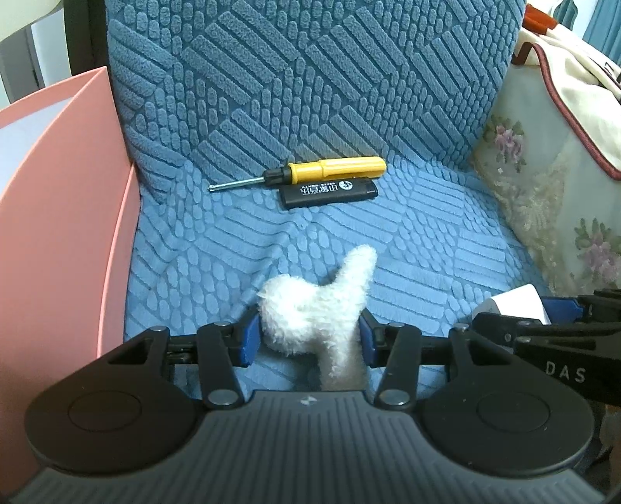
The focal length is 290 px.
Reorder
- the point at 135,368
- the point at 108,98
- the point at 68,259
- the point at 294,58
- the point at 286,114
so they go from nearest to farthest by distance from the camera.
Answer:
1. the point at 135,368
2. the point at 68,259
3. the point at 108,98
4. the point at 294,58
5. the point at 286,114

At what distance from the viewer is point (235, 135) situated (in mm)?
213

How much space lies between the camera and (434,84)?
21.9 cm

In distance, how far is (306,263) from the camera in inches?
7.98

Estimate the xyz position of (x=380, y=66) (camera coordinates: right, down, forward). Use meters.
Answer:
(0.057, -0.142, 0.201)

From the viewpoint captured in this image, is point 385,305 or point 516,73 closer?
point 385,305

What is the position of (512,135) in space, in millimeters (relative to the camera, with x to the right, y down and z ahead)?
(220, -115, 244)

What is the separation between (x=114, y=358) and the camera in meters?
0.069

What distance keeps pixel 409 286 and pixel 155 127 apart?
0.719 ft

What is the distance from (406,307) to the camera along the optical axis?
0.623 ft

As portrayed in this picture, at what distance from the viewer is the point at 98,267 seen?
0.131m

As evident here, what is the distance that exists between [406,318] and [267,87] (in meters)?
0.194

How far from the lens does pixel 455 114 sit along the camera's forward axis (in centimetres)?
24.6

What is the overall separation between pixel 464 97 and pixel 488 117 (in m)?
0.047

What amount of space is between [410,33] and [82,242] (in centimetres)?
26.8

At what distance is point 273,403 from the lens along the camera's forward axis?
0.192 feet

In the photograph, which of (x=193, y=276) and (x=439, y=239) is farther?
(x=439, y=239)

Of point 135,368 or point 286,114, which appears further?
point 286,114

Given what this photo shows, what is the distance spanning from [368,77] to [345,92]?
0.024 meters

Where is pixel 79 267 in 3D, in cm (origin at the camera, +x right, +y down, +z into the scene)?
(-11.4, 1.3, 11.1)

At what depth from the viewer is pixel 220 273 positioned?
0.618 ft

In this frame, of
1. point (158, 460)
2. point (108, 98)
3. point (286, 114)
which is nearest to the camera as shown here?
point (158, 460)

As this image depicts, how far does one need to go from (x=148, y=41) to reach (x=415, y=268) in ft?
0.829
